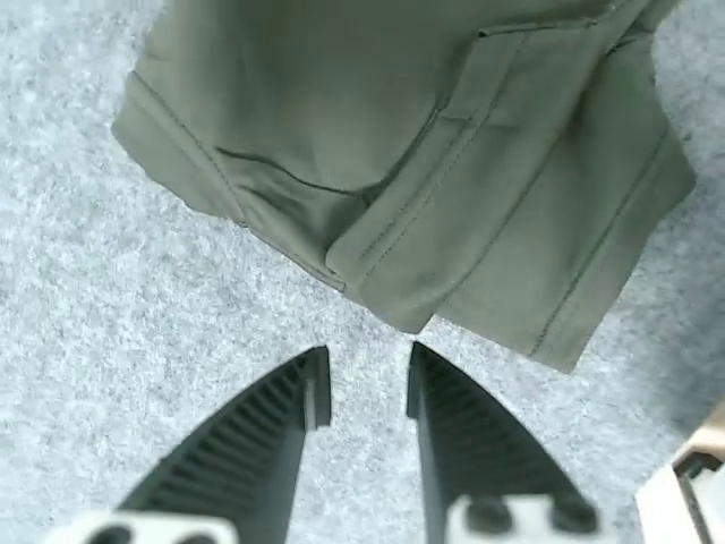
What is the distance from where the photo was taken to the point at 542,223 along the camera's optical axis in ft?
0.613

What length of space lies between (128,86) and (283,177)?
0.063 meters

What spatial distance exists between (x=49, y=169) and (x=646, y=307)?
0.240 meters

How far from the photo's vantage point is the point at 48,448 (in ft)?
0.843

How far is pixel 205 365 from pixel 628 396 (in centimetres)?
18.2

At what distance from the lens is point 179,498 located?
81 millimetres

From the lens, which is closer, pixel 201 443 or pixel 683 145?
pixel 201 443

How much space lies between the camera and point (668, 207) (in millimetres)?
185

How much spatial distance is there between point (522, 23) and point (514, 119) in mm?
30

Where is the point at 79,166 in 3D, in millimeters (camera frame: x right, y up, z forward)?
(-104, 38, 197)

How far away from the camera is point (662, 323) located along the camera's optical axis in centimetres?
21.1

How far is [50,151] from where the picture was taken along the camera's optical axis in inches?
7.68

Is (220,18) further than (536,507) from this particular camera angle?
Yes

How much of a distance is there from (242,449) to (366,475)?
17.8 cm

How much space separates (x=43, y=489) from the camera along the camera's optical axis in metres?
0.270

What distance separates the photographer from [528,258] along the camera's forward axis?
0.190 metres

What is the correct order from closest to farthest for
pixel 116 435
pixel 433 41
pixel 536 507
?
pixel 536 507
pixel 433 41
pixel 116 435

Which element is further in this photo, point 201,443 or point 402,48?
point 402,48

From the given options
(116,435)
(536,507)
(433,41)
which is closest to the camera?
(536,507)

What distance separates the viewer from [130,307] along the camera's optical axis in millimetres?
221

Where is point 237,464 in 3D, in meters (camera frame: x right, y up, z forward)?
(-0.020, -0.034, 0.090)

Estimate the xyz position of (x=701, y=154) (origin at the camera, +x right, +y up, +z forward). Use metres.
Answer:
(0.127, 0.041, 0.188)

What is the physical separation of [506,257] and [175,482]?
14.2cm
